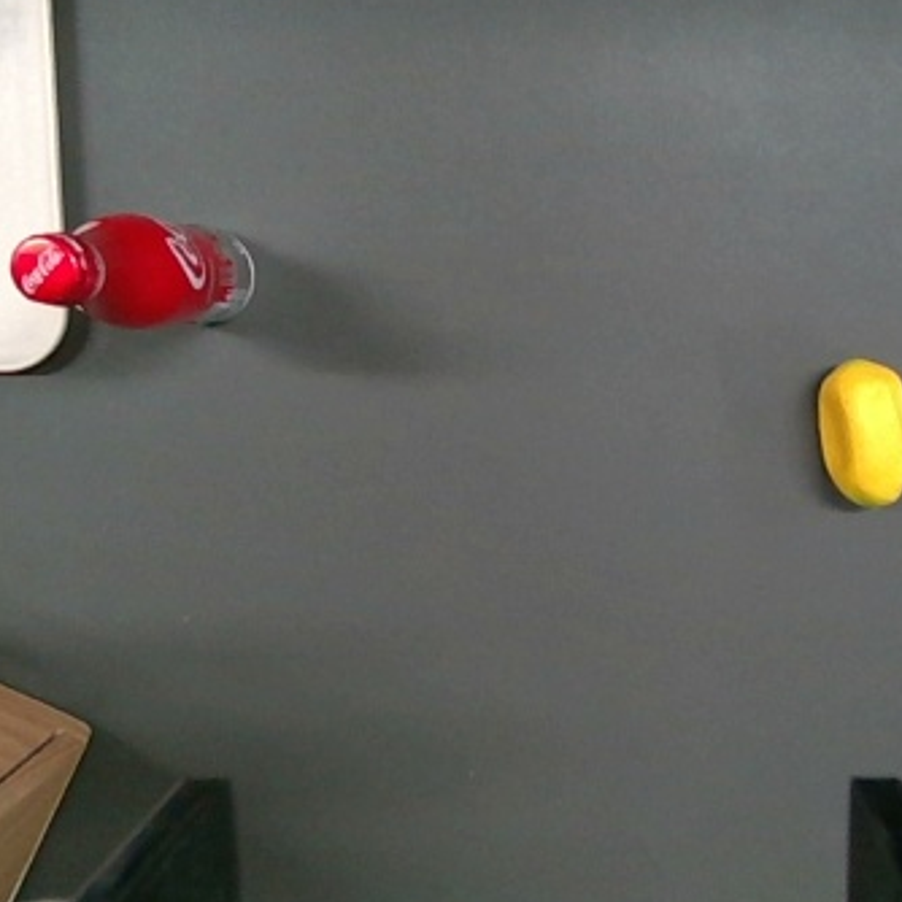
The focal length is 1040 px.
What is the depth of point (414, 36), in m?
0.562
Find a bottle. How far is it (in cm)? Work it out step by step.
Position in the image: (136, 271)
Endpoints: (132, 214), (132, 325)
Size in pixels = 325 - 214 = 111 px
Real size ≈ 4.8 cm
Depth = focal length × real size / size in pixels = 1040 × 4.8 / 111 = 45.0 cm
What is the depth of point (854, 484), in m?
0.572
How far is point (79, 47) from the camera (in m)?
0.552
